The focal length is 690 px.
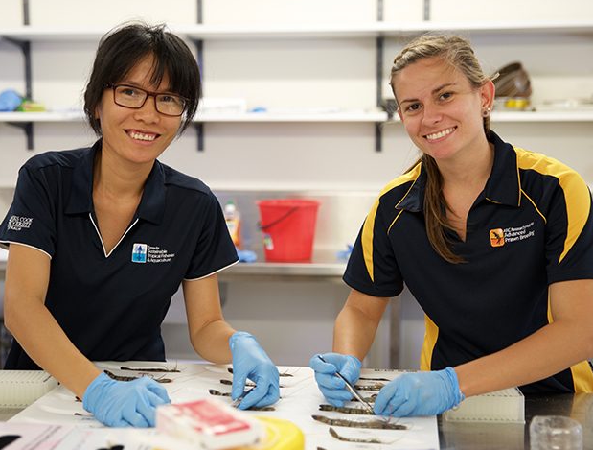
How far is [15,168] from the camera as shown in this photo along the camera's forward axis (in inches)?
142

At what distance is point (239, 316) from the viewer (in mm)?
3548

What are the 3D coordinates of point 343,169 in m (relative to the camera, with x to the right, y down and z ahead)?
(0.23, -0.28, 3.44)

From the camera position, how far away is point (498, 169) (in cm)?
152

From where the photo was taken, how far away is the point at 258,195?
11.1 feet

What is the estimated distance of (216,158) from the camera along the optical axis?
11.5ft

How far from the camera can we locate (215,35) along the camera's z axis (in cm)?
327

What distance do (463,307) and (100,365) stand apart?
2.67ft

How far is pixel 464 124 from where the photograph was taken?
4.85 feet

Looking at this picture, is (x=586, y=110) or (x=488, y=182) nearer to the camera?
(x=488, y=182)

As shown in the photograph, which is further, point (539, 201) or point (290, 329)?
point (290, 329)

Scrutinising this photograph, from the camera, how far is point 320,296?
3.50 metres

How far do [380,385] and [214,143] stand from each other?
7.57ft

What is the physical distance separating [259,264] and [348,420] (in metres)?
1.68

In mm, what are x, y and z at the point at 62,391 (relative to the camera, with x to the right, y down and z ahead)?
(-455, 324, 1355)

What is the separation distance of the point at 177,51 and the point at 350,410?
2.71 feet

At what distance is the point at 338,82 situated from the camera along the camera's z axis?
11.2 feet

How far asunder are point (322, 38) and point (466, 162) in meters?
2.00

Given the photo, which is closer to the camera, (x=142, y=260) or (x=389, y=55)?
(x=142, y=260)

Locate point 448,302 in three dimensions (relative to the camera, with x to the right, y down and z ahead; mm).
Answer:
(342, 174, 1552)

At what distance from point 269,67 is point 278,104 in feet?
0.60
